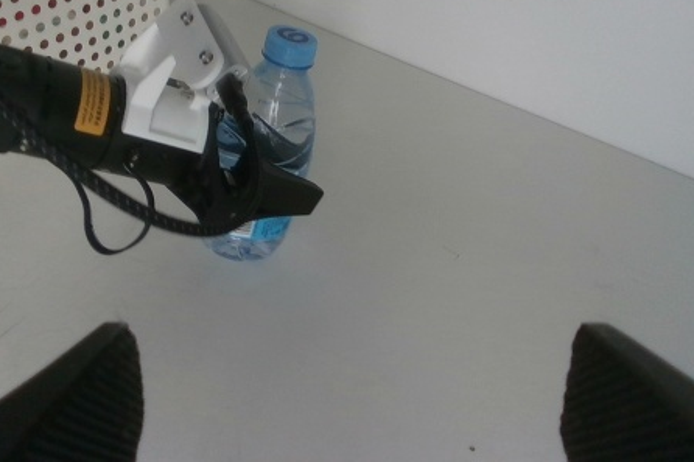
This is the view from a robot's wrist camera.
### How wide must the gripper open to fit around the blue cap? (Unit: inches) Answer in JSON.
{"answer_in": 1.2}

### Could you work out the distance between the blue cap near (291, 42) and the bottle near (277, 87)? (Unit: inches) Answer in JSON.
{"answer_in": 1.2}

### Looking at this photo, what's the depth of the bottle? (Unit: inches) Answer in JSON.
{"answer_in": 17.1}

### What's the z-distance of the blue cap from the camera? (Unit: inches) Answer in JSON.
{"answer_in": 16.7}

